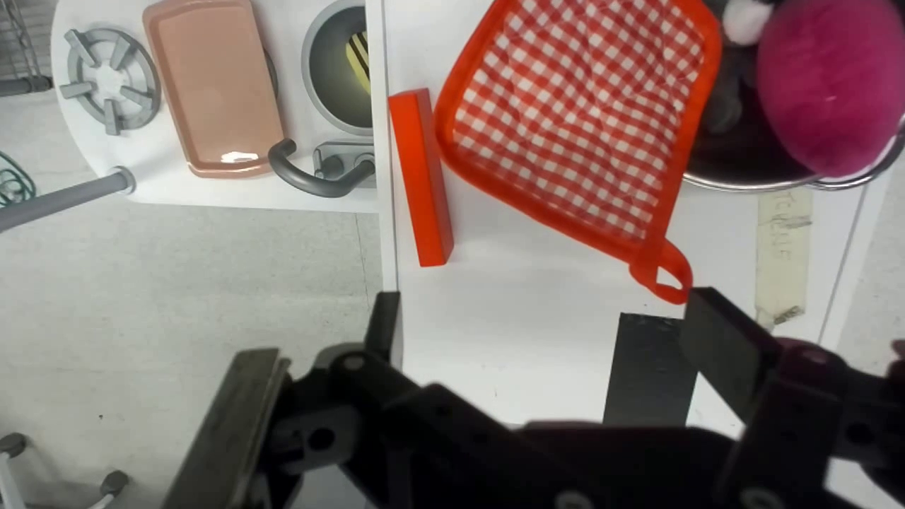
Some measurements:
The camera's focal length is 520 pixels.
- distance from camera to the red rectangular block?
- 0.263 metres
- What would the red rectangular block measure tip to tip?
- 0.089 metres
- distance from camera to the red-and-white checked pot holder?
- 0.207 metres
